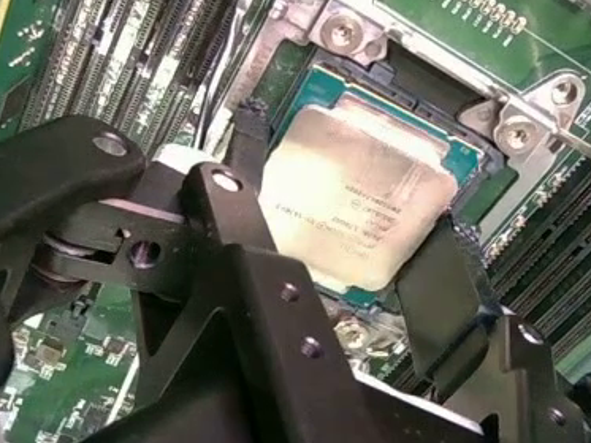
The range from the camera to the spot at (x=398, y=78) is 14.0 centimetres.
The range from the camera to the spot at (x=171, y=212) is 10.8 centimetres.
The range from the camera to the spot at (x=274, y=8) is 13.2 centimetres.
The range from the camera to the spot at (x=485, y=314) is 12.1 centimetres.
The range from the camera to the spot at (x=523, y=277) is 16.8 centimetres.
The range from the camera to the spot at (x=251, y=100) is 14.3 centimetres.
